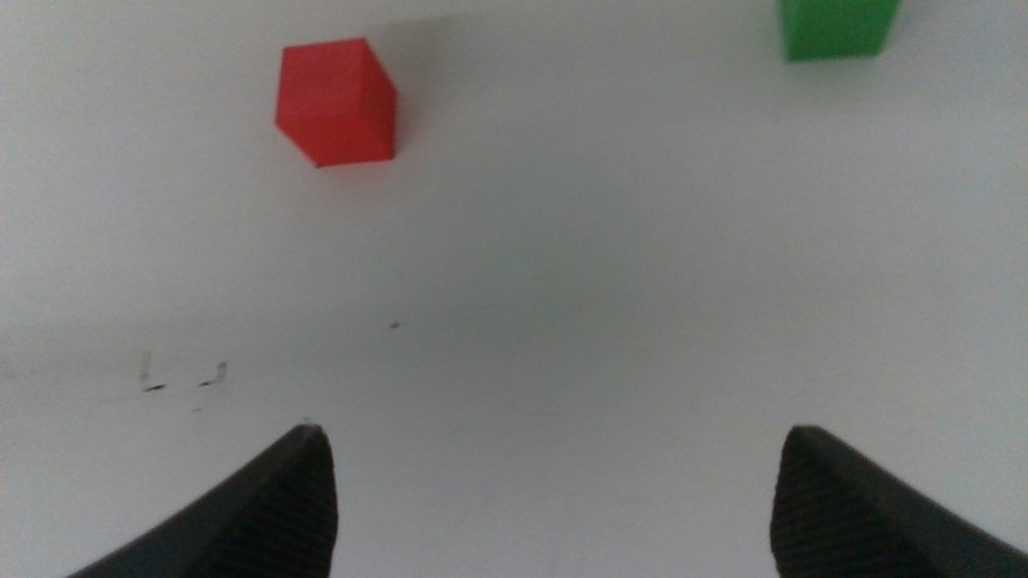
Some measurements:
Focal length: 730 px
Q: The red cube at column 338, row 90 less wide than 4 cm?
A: no
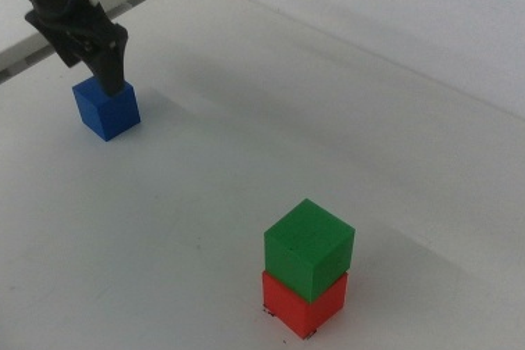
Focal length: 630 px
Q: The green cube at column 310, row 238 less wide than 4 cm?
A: no
